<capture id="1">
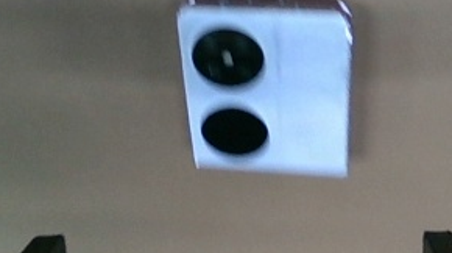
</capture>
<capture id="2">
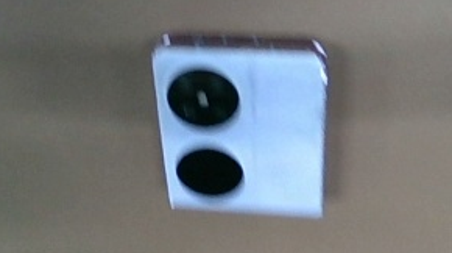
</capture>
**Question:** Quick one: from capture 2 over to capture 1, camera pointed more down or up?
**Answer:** Down

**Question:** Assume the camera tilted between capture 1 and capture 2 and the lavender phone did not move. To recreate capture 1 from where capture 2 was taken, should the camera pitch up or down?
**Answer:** Down

